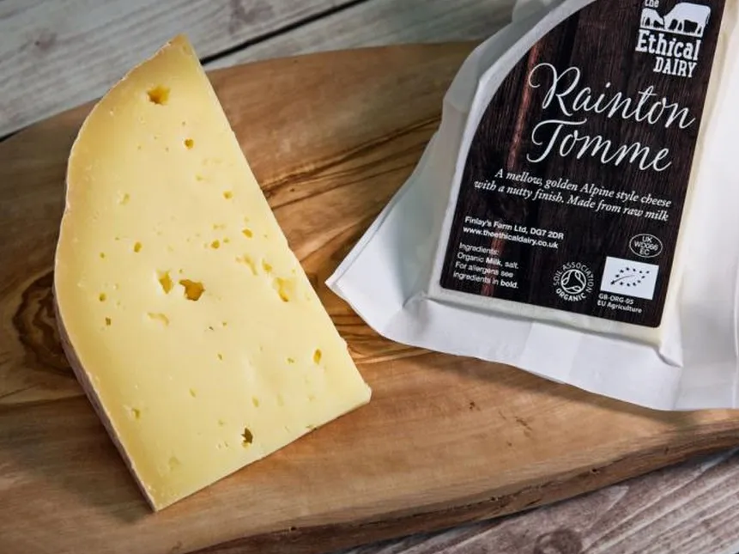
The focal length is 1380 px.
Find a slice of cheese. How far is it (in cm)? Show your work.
Pixel: (188, 291)
Endpoints: (130, 75), (236, 466)
Apparent size = √((236 - 130)² + (466 - 75)²) = 405 px
Actual size ≈ 10.5 cm
Depth = focal length · actual size / apparent size = 1380 · 10.5 / 405 = 35.8 cm
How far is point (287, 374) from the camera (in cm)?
36.1
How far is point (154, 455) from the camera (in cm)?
35.2
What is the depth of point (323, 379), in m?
0.362
